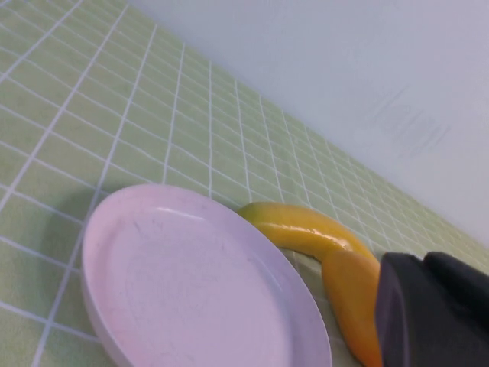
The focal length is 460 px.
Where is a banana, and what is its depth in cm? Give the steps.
Location: (301, 229)
Edge pixels: (302, 252), (316, 212)
Apparent size = sqrt((316 - 302)**2 + (252 - 212)**2) = 42 px
Real size ~ 4.2 cm
Depth = focal length * real size / apparent size = 460 * 4.2 / 42 = 46.0 cm
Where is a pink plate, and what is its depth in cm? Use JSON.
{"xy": [187, 288], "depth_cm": 31.4}
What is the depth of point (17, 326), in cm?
22.6
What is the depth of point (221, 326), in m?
0.307
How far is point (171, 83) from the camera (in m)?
0.574
